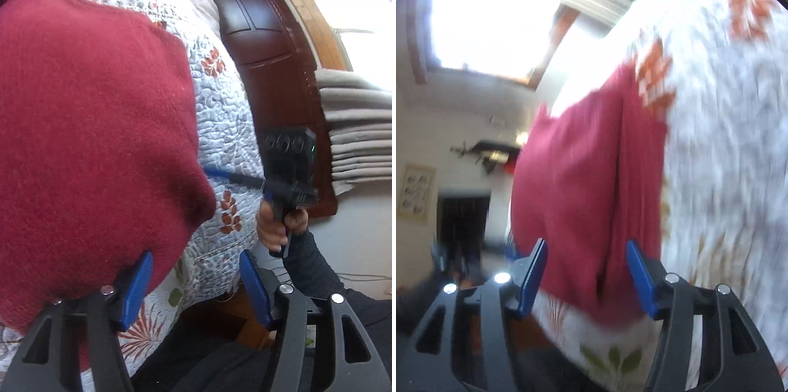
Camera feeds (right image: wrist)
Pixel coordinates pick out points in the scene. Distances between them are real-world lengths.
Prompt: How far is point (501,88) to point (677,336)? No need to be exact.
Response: I'd say 279 centimeters.

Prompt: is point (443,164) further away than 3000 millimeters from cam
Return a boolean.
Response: false

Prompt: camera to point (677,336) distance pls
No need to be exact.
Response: The camera is 4 centimeters from point (677,336).

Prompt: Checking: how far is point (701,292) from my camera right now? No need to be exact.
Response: Somewhere near 7 centimeters.

